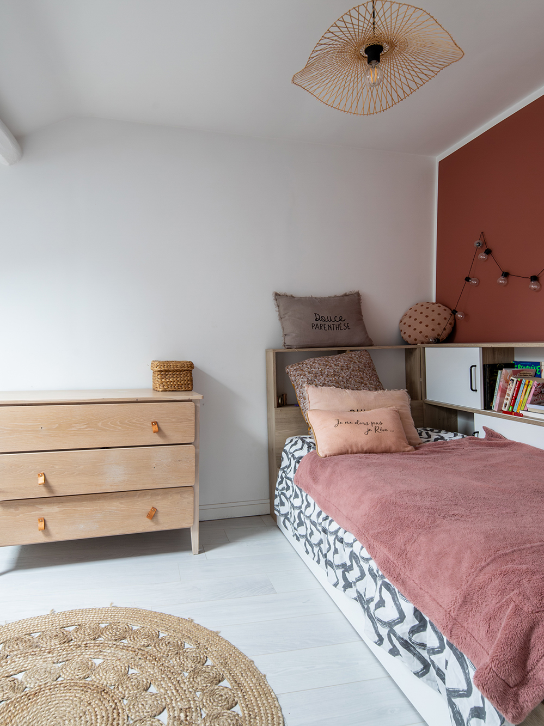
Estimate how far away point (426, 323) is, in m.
3.053
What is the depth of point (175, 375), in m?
2.506
